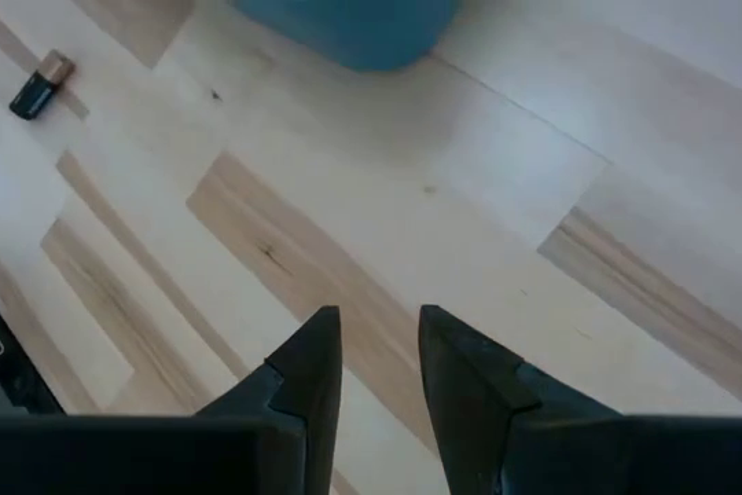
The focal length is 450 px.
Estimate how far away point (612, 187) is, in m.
0.168
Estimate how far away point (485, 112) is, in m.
0.188
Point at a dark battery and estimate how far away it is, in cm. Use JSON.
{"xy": [55, 69], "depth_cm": 27.9}
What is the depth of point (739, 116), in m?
0.156
